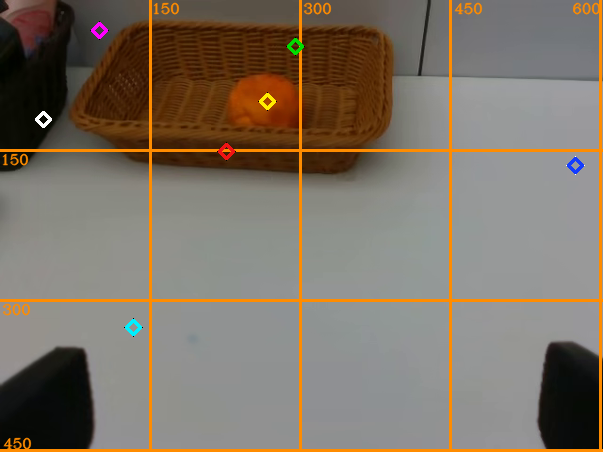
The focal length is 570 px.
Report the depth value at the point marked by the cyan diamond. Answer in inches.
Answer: 17.5 inches.
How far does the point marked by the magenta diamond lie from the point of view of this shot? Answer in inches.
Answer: 26.3 inches.
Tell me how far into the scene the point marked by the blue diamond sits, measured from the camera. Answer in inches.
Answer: 22.2 inches.
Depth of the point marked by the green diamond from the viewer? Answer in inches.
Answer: 24.6 inches.
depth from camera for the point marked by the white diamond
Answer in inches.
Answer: 23.2 inches.
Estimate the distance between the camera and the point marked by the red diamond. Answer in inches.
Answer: 21.1 inches.
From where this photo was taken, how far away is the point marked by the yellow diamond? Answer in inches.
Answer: 20.9 inches.
